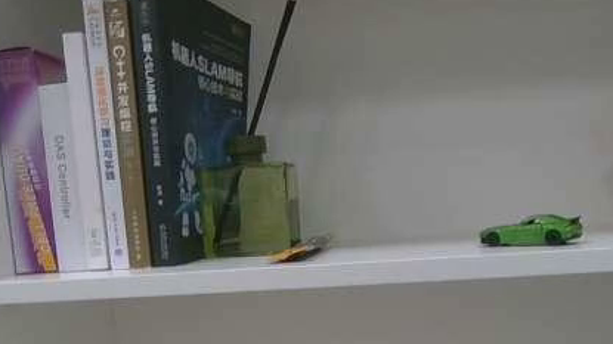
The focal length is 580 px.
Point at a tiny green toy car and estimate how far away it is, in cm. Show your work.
Location: (532, 232)
Edge pixels: (483, 230), (582, 230)
Size in the image = 582 − 483 = 99 px
Actual size ≈ 7.8 cm
Distance = focal length × actual size / size in the image = 580 × 7.8 / 99 = 45.7 cm
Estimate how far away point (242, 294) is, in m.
0.703
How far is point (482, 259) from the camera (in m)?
0.435
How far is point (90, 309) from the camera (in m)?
0.672
